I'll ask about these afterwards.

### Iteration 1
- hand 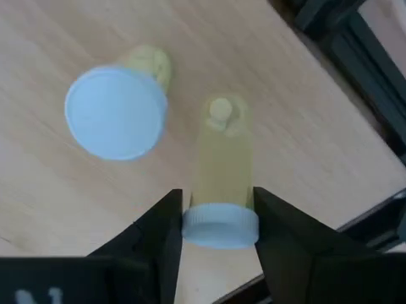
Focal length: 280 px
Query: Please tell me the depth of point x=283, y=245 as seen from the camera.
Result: Point x=283, y=245 sits about 75 mm away.

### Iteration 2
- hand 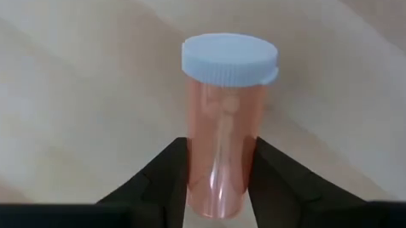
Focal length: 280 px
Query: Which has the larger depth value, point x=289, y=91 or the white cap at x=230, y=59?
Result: The farther one is point x=289, y=91.
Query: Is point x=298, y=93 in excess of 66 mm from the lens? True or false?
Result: true
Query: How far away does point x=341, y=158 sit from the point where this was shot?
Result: That's 127 mm.
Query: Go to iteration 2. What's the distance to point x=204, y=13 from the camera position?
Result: About 106 mm from the camera.

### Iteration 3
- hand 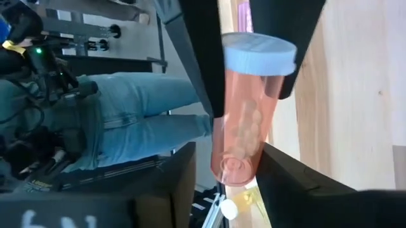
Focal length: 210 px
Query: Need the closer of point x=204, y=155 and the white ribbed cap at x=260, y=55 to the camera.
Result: That would be the white ribbed cap at x=260, y=55.
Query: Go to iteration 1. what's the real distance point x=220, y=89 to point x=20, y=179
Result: Looks like 126 mm.
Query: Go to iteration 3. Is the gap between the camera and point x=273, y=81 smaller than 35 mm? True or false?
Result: false
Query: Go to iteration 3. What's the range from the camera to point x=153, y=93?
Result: About 982 mm from the camera.
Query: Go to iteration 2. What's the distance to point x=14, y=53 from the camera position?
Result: 125 mm from the camera.
